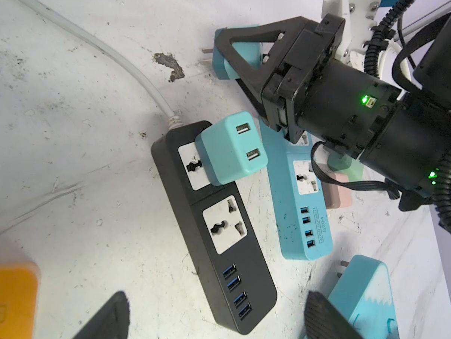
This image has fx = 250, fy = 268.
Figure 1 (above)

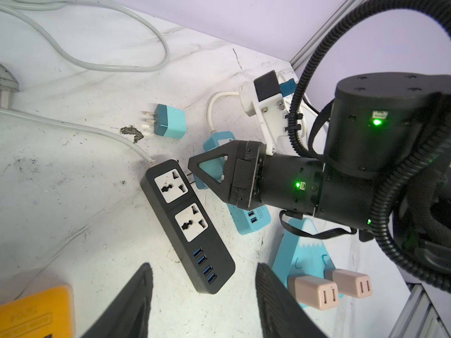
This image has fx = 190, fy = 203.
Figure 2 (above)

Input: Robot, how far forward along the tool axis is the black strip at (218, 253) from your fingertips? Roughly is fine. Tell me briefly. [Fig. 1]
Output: 82 mm ahead.
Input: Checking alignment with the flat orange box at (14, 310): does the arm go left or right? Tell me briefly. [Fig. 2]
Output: Hmm, left.
